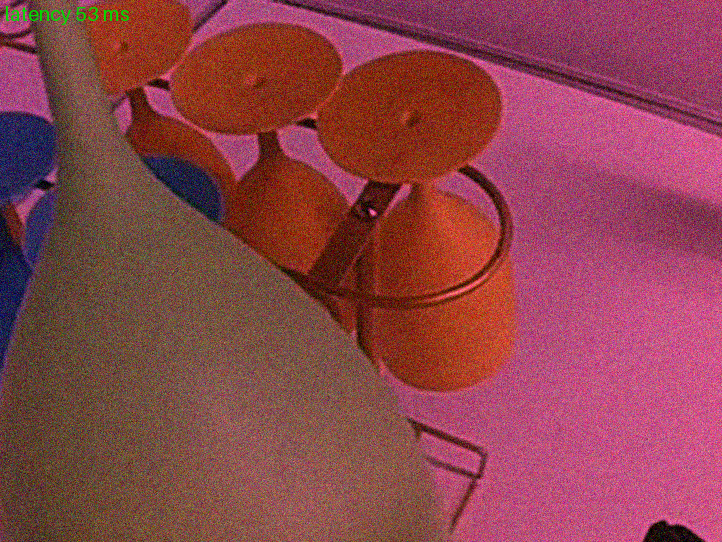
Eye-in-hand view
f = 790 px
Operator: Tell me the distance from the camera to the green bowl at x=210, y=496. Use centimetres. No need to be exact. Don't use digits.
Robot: Ten centimetres.
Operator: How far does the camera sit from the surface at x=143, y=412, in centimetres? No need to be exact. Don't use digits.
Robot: Ten centimetres.
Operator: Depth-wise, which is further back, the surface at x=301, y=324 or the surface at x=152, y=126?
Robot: The surface at x=152, y=126.
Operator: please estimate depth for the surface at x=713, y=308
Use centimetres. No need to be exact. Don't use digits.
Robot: Sixty-five centimetres.
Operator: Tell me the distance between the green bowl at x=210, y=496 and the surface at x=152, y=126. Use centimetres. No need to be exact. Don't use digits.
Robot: Thirty-three centimetres.
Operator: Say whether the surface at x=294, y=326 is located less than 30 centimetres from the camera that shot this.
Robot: Yes.
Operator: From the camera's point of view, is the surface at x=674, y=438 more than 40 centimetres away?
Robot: Yes.
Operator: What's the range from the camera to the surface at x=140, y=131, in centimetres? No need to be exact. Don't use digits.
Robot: Forty centimetres.
